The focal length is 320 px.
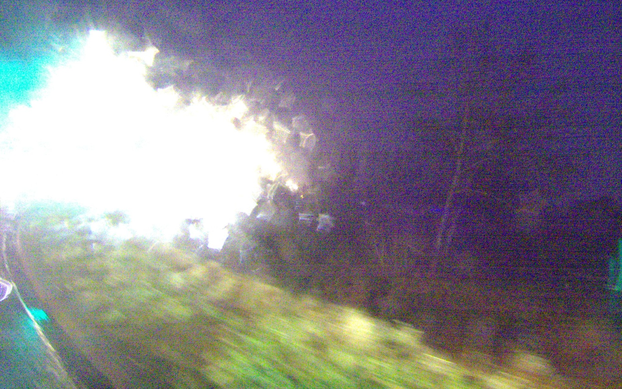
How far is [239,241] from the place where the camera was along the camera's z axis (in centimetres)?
1869

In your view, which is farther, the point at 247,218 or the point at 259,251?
the point at 247,218

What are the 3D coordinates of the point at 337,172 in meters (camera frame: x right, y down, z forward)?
(5.66, -6.73, 72.91)

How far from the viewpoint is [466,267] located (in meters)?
22.7

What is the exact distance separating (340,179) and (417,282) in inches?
2137

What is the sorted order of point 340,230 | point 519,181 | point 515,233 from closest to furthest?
point 515,233
point 519,181
point 340,230

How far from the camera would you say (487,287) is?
2136 cm

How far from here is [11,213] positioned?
10039mm

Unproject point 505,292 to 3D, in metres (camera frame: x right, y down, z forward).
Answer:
(12.39, 5.52, 20.55)

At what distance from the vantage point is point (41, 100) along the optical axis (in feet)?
34.8

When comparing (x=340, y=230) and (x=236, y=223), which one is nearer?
(x=236, y=223)

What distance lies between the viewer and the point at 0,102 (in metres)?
47.2

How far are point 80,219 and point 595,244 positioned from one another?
87378 mm

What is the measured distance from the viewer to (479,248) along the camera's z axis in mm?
24634

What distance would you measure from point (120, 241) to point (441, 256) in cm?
2252

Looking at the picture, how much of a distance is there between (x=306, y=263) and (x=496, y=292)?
1254cm

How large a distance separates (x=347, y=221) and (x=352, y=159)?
4629 cm

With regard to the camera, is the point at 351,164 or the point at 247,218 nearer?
the point at 247,218

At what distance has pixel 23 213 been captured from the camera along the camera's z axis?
9.28 m

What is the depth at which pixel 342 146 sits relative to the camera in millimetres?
73185

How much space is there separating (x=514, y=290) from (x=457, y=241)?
547 cm

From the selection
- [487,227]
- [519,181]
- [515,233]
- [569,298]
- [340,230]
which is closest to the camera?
[515,233]

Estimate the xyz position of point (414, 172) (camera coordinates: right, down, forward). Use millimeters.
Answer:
(11894, -3412, 37319)
